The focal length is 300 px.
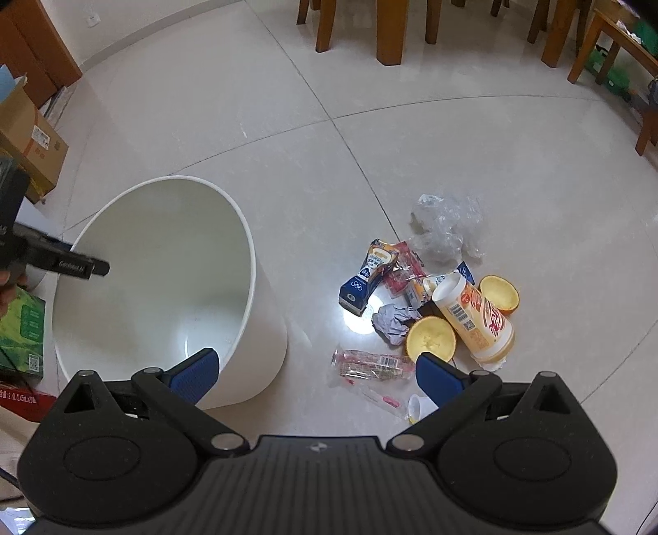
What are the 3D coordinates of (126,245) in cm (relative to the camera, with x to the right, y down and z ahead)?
(-23.5, -4.0, 31.3)

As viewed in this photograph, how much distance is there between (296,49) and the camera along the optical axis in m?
0.814

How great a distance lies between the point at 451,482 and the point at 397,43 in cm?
98.0

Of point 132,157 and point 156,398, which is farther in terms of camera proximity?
point 132,157

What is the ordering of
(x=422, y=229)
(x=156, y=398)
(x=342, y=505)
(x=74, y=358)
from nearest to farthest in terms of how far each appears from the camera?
1. (x=342, y=505)
2. (x=156, y=398)
3. (x=74, y=358)
4. (x=422, y=229)

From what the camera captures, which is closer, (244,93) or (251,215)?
(251,215)

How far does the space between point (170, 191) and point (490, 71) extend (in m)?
1.046

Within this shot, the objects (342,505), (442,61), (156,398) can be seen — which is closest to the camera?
(342,505)

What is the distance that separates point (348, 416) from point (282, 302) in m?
0.211

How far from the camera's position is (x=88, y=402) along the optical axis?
69 mm

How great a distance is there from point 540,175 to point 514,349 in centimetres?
43.8

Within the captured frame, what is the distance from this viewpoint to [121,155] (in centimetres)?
68.9

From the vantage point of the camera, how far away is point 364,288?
1.442 feet

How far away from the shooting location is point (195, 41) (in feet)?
3.120

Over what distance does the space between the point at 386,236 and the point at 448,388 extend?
0.454 metres

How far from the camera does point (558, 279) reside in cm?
46.7

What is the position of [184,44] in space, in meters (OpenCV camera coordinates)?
(-0.612, -1.049, 0.956)

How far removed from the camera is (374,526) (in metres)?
0.034

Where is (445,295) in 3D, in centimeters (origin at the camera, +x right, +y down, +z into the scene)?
(17.3, 2.4, 39.6)

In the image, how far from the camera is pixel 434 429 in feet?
0.195

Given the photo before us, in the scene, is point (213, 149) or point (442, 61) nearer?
point (213, 149)

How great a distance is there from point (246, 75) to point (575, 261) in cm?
101.1

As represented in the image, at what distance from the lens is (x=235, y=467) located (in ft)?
0.155
